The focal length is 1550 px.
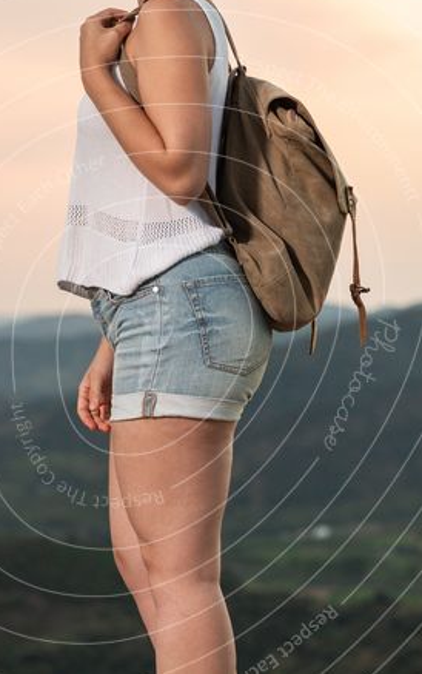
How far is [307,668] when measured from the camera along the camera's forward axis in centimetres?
3846

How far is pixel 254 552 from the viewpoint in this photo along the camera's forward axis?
199ft

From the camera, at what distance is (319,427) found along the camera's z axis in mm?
66434

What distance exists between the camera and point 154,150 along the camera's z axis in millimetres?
3154

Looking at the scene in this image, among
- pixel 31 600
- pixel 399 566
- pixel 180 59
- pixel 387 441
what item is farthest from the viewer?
pixel 387 441

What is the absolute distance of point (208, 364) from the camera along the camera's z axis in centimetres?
326

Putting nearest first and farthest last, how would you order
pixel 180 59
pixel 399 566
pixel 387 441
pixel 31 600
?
pixel 180 59 < pixel 31 600 < pixel 399 566 < pixel 387 441

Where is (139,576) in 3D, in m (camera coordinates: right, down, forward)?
(-0.16, 0.55, 3.53)

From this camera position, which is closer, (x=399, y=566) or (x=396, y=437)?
(x=399, y=566)

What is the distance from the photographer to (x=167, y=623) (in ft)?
11.1

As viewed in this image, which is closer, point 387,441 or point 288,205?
point 288,205

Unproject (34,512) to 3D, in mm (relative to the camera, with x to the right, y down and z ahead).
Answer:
(-6665, 6637, 58303)

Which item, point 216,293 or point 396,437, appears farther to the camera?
point 396,437

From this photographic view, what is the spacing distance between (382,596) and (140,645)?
12.5 metres

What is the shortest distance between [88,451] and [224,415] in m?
59.1

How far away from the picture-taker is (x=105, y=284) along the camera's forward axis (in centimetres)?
334

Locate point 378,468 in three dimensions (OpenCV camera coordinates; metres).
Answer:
(7.15, 5.61, 66.60)

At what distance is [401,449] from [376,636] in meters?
25.2

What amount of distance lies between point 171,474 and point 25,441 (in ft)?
4.21

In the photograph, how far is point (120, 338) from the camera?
3.34 m

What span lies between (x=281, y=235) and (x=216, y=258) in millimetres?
147

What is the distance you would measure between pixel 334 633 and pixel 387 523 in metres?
17.9

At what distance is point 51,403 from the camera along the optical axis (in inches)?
2770
